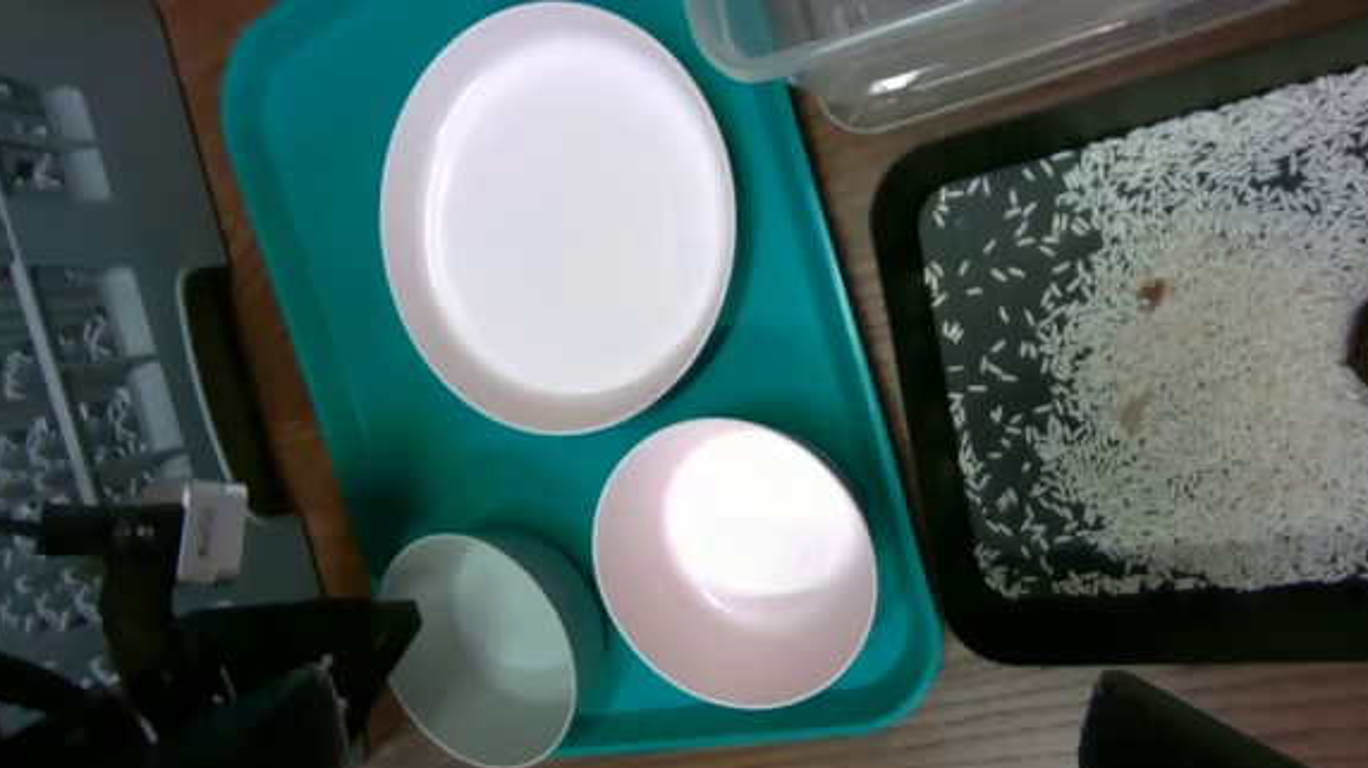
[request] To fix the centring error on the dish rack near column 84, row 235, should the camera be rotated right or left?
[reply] left
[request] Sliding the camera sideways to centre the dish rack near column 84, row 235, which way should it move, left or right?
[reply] left
